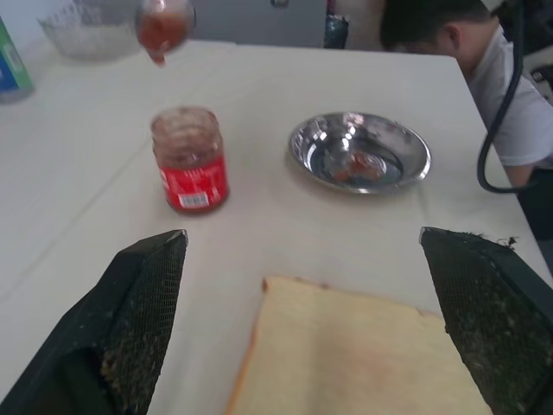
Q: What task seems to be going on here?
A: preparing food, perhaps spreading jam on bread
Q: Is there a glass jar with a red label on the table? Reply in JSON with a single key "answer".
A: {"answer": "yes"}
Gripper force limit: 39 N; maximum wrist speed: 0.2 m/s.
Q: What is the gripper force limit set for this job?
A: 39 N
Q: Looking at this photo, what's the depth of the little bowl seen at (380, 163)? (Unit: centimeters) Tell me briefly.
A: The range from the camera to the little bowl seen at (380, 163) is 35.3cm.
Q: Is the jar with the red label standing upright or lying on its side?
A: standing upright
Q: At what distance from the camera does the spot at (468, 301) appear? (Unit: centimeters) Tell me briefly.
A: The spot at (468, 301) lies at roughly 7.7cm from the camera.
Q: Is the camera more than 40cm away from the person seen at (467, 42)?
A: Yes.
